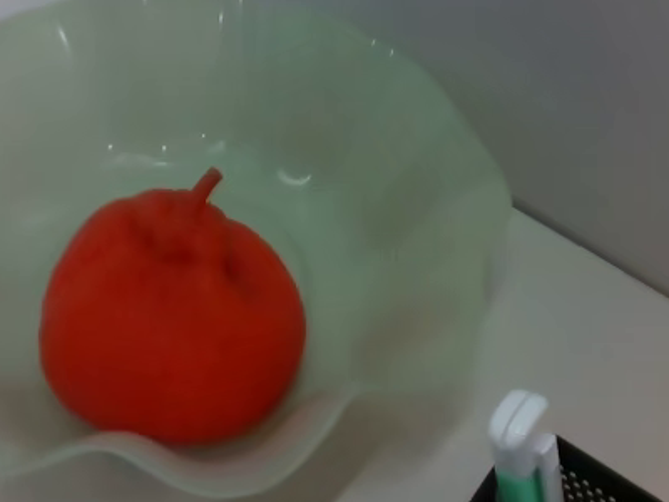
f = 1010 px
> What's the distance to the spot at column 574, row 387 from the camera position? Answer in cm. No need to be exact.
37cm.
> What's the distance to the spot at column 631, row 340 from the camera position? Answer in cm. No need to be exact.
38cm.
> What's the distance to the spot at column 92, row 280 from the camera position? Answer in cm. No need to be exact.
31cm.
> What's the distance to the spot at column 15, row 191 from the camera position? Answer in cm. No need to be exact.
38cm.
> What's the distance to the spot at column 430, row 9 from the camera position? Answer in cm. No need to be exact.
40cm.
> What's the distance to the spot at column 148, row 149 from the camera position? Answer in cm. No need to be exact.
42cm.
